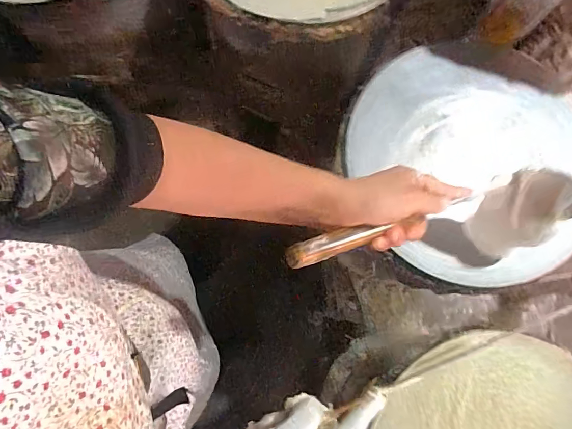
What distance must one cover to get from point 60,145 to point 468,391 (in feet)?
1.80

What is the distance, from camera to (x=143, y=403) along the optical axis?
1.167 ft

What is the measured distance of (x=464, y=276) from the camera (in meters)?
0.56

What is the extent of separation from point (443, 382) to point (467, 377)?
1.34 inches

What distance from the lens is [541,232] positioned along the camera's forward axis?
493 millimetres

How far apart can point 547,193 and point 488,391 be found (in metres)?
0.27

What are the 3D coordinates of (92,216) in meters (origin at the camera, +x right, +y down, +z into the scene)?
(-0.487, 0.005, 0.961)

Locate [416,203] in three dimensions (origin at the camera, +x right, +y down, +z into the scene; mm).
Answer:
(127, -11, 382)

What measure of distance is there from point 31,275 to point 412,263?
471mm

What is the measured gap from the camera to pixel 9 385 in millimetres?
206

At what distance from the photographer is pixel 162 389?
1.519 ft

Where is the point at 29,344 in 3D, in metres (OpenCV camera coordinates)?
(-0.151, 0.076, 0.221)

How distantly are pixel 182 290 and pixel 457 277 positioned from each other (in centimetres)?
51.6

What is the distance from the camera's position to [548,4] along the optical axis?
0.72 metres

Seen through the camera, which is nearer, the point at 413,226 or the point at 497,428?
the point at 413,226

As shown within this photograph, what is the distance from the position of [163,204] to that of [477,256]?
17.33 inches

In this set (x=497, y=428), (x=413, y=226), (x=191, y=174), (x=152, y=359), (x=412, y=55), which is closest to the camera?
(x=191, y=174)

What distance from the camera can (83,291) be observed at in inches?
11.18

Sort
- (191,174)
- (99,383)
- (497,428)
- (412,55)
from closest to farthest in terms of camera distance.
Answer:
(99,383) → (191,174) → (497,428) → (412,55)

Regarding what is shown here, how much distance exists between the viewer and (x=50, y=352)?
0.23 meters

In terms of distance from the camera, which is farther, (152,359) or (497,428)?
(497,428)

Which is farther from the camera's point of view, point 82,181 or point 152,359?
point 152,359

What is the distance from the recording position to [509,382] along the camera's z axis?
52.4 centimetres
